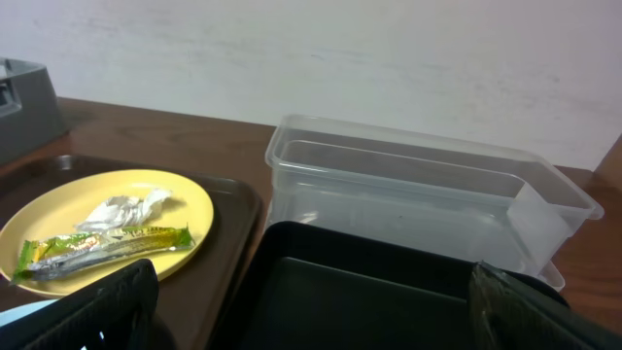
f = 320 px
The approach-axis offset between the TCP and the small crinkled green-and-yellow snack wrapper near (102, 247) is 15 cm.
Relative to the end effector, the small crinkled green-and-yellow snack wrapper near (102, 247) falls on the left.
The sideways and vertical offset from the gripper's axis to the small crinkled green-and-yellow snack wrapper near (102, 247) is 18 cm left and 10 cm down.
